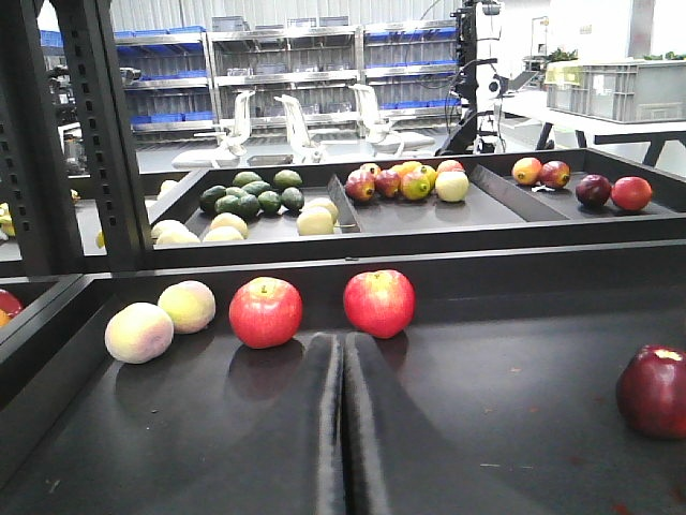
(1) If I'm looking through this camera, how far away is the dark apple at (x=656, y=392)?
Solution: 19.1 inches
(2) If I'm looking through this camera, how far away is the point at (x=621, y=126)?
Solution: 79.7 inches
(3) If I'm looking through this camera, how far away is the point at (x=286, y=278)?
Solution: 31.9 inches
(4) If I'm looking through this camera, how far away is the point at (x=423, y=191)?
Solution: 53.9 inches
